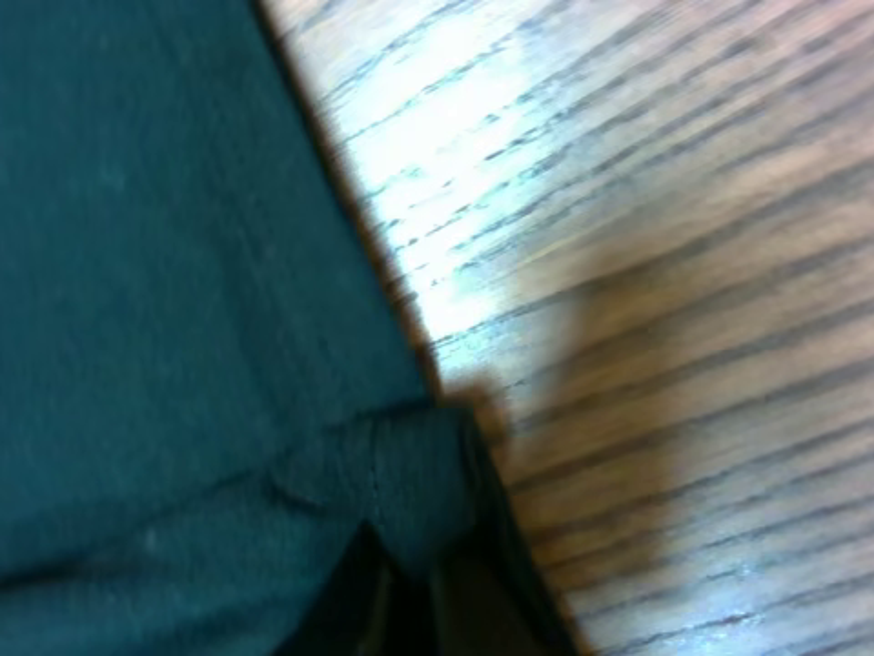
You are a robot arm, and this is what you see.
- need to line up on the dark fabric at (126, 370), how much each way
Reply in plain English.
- Aligning the claw with the dark fabric at (126, 370) in the tool frame takes 5.2 centimeters to the left and 1.8 centimeters up.
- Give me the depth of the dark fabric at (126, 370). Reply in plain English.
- The z-distance from the camera to the dark fabric at (126, 370) is 10.9 centimeters.
